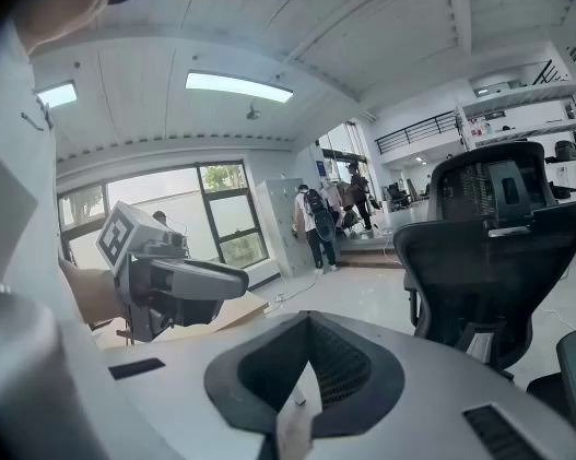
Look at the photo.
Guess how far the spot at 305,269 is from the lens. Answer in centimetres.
~305.9 centimetres
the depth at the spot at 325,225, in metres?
~2.520 metres
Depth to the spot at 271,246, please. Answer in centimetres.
~318.7 centimetres
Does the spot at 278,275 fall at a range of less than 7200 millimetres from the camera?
Yes
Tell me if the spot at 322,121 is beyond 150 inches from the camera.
No
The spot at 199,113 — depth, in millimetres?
~1940 millimetres
